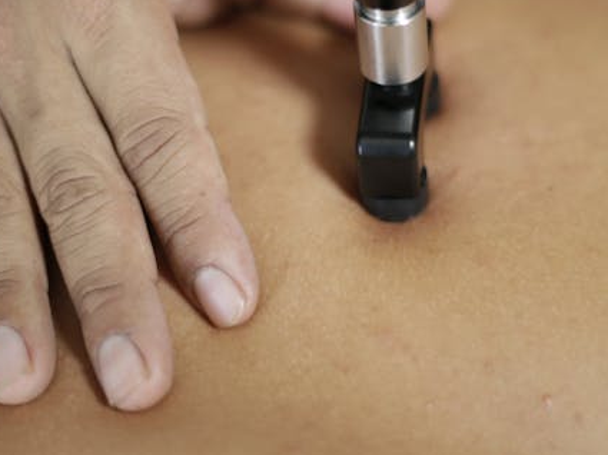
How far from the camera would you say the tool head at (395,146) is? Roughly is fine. approx. 52 cm
